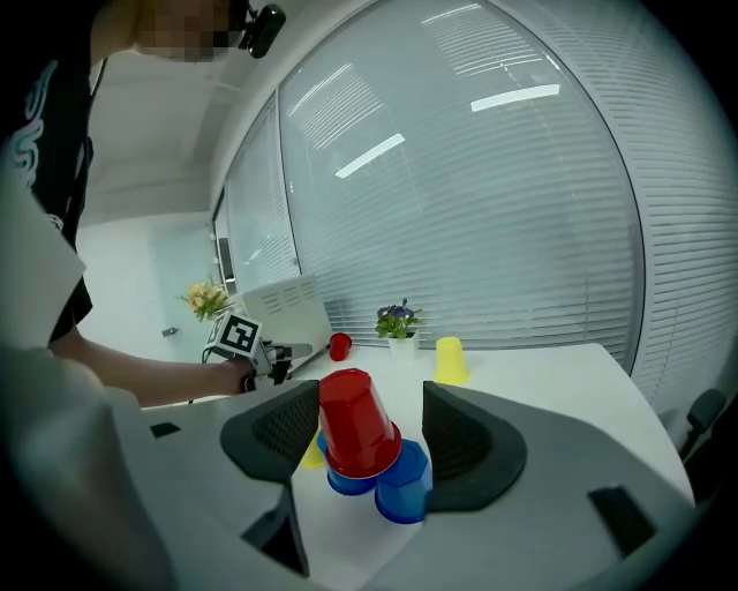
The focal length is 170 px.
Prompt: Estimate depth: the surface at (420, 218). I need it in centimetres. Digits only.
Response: 42.3

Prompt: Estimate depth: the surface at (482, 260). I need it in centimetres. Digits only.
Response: 36.0

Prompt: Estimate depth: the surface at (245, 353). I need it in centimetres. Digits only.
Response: 23.5

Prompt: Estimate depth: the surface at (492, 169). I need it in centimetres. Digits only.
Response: 29.4

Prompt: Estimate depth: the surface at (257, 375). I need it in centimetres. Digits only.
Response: 24.3

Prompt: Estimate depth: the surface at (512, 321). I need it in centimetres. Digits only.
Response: 34.4

